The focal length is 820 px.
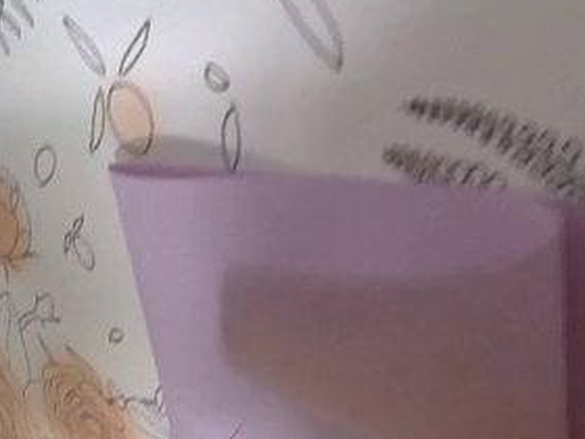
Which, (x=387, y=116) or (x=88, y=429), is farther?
(x=88, y=429)

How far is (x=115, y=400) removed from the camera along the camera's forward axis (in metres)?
0.133

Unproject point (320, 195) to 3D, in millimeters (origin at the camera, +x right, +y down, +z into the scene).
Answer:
(3, -2, 85)

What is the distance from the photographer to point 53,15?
10.9cm

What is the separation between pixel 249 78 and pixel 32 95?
0.047m

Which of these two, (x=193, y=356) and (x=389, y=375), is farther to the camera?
(x=193, y=356)

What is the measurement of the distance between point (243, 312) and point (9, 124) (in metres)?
0.053

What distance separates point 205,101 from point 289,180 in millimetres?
14

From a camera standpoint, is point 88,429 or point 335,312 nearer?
point 335,312

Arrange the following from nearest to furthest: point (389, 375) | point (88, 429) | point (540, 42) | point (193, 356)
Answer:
point (540, 42) < point (389, 375) < point (193, 356) < point (88, 429)

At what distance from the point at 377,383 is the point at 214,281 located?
26mm

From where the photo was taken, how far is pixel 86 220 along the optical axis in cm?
12.1

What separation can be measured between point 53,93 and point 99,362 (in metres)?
0.044

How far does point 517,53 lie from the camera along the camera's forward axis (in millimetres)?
64

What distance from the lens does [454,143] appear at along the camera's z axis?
0.232 ft

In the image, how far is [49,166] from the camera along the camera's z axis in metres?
0.123

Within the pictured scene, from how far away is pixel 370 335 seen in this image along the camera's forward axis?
3.39 inches

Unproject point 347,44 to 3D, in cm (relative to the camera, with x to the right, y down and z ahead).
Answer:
(0.5, -1.6, 7.6)

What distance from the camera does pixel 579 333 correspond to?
68 millimetres

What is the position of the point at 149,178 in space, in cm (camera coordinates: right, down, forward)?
(-1.8, -0.5, 10.6)

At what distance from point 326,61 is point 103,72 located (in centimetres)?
3.8

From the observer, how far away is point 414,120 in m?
0.073

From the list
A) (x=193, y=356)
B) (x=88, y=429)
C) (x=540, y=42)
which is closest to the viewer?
(x=540, y=42)
